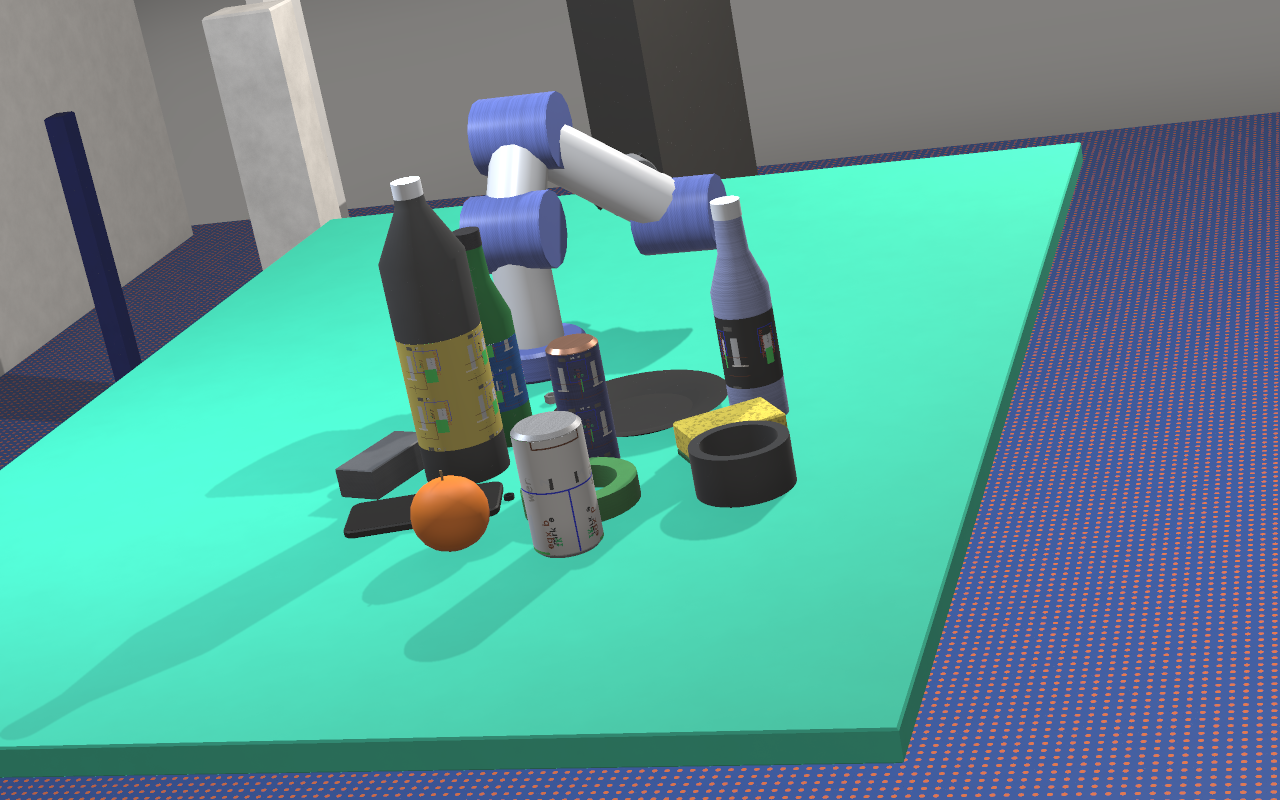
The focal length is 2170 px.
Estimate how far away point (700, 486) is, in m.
2.042
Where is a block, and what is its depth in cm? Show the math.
Pixel: (381, 467)
Edges: (341, 494), (418, 444)
Apparent span = √((418 - 341)² + (494 - 444)²) = 92 px
Real span ≈ 9.4 cm
Depth = focal length × real span / apparent span = 2170 × 9.4 / 92 = 221.7 cm
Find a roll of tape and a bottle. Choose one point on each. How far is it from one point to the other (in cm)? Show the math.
Roll of tape: at (742, 463), depth ≈ 200.8 cm
Bottle: at (744, 313), depth ≈ 217.6 cm
Offset across the image ≈ 14.6 cm
Depth offset = 217.6 - 200.8 = 16.8 cm
Distance = √(offset across the image² + depth offset²) = √(14.6² + 16.8²) = 22.3 cm
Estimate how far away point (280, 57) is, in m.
3.447
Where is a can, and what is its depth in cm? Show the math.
Pixel: (557, 484)
Edges: (542, 413), (571, 556)
Apparent span = √((571 - 542)² + (556 - 413)²) = 146 px
Real span ≈ 13.3 cm
Depth = focal length × real span / apparent span = 2170 × 13.3 / 146 = 197.7 cm
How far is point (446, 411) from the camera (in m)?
2.172
